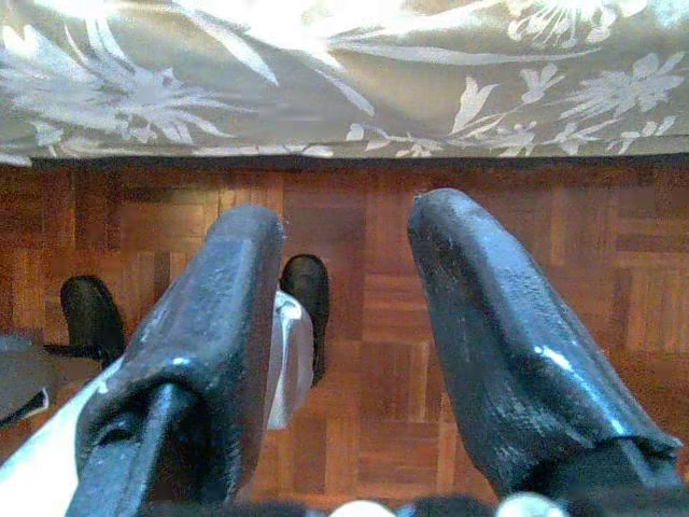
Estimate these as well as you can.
Work out which of the point at 436,135 and the point at 144,97 is closer to the camera. Tell me briefly.
The closer one is the point at 144,97.
The point at 475,209 is less than 7 inches from camera, true? (Y/N)
Y
camera to the point at 632,339 distance pls
In inches, please. Tell me briefly.
Roughly 27.6 inches from the viewpoint.
Need depth of the point at 466,260 from the camera. In inches, please. Tell me briefly.
Somewhere near 2.8 inches.
What distance separates the point at 466,260 from the point at 436,135? In inches, please. Tell me briefly.
That's roughly 14.9 inches.
Measure how far the point at 376,40 and the point at 19,70 are from each other. In inches, please. Tell me briefly.
They're about 10.1 inches apart.
